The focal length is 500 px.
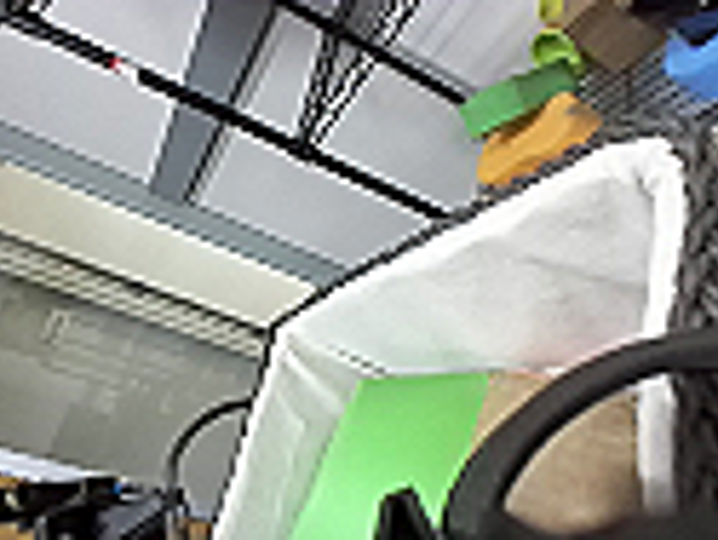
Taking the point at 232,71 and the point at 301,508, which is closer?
the point at 301,508

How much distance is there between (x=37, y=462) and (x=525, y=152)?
1341 mm

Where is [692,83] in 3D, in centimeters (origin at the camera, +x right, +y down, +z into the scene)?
(41.8, -23.4, 64.2)

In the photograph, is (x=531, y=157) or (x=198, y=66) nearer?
(x=531, y=157)

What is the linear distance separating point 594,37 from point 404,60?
17.77 inches

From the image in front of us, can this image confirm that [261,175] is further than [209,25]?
Yes

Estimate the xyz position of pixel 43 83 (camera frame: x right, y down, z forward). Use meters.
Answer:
(-0.884, -0.523, 1.372)

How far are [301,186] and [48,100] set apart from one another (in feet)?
2.537

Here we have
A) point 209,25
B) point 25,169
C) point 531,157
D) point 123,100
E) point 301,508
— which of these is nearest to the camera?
point 301,508

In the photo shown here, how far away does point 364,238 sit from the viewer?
180.1 cm

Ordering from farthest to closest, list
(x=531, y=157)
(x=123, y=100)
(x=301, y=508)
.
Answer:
(x=123, y=100)
(x=531, y=157)
(x=301, y=508)

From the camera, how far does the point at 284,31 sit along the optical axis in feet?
3.691

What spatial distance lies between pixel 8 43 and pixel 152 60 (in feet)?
1.301

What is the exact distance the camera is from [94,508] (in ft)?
1.294

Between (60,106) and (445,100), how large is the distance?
1107 mm

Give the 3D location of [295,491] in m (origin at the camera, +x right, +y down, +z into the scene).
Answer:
(-0.050, 0.174, 0.390)

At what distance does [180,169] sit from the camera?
1548mm

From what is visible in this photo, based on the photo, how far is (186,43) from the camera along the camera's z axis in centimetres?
117.9

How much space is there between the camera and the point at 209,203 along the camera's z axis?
176.0 centimetres

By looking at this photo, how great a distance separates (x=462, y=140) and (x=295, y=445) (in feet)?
3.539

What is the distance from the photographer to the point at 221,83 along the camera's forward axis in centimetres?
122.5

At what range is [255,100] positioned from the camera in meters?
1.315

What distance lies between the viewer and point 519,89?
83.6cm
